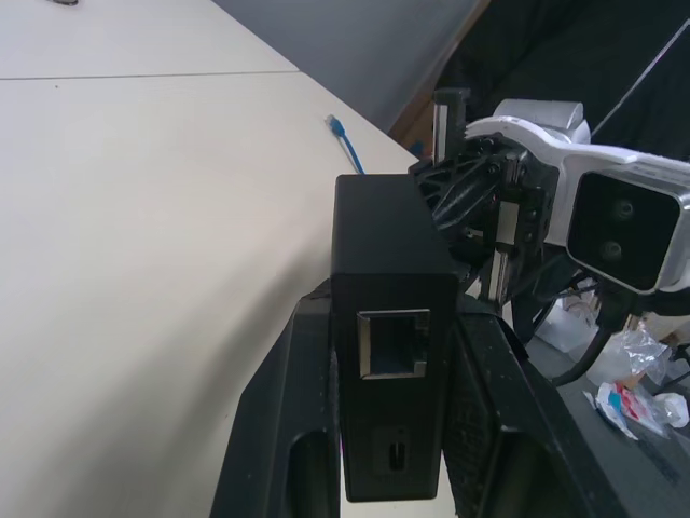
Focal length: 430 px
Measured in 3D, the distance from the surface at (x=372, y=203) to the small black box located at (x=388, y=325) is 32 mm.
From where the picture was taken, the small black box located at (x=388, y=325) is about 73 mm away.
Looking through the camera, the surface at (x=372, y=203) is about 94 mm away.
